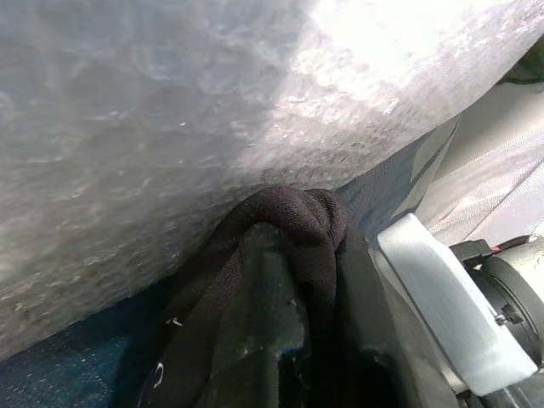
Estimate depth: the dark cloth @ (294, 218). 0.07 meters
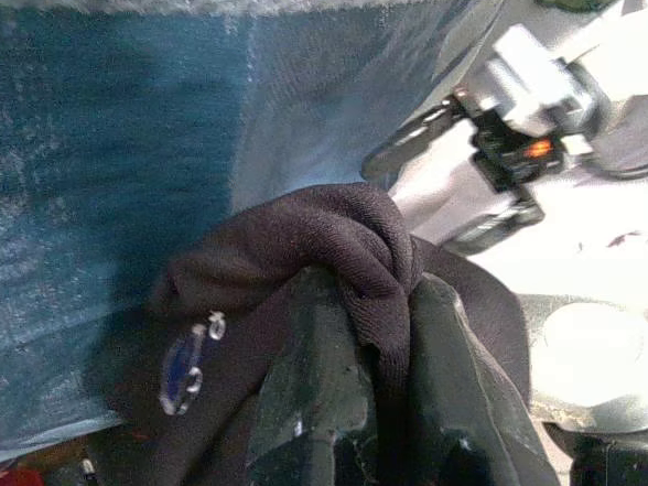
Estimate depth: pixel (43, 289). 0.24 meters
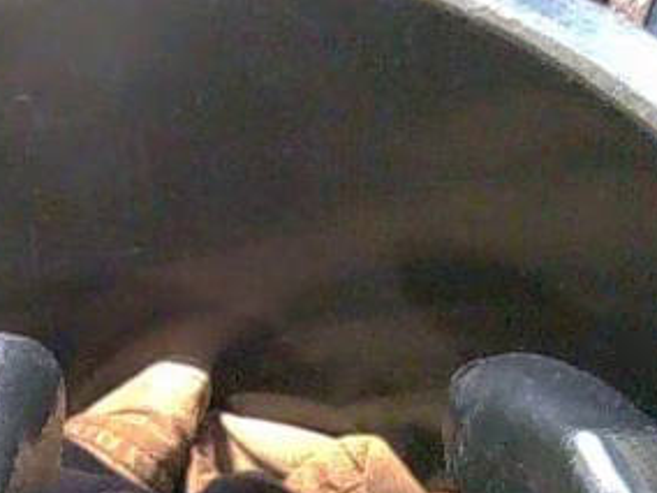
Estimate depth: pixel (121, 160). 0.19 meters
